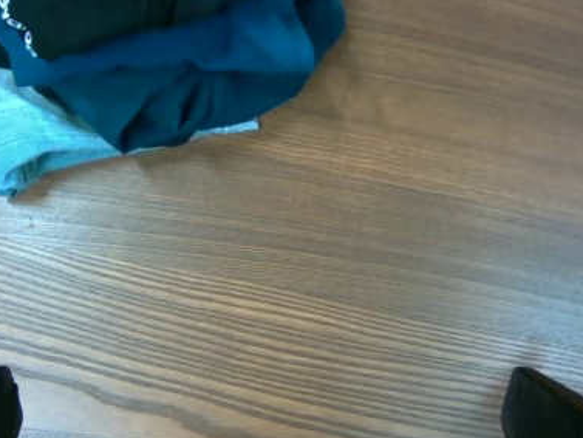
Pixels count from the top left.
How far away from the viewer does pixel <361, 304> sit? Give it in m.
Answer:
0.471
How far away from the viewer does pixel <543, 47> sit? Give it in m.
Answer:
0.536
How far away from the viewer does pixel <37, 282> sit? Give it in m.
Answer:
0.424
